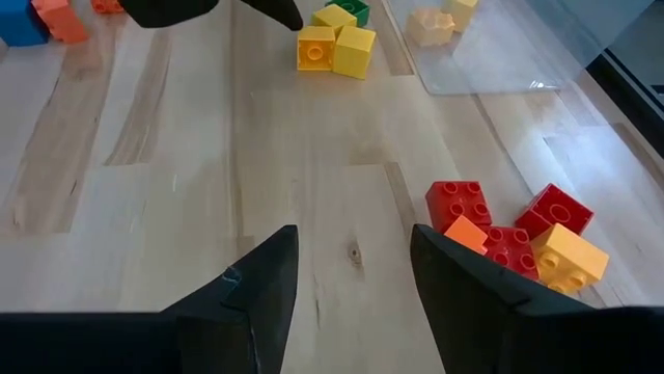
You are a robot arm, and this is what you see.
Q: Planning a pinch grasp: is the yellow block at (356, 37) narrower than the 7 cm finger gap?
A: yep
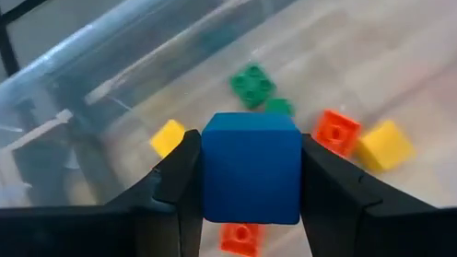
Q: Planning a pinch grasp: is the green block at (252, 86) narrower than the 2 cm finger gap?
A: nope
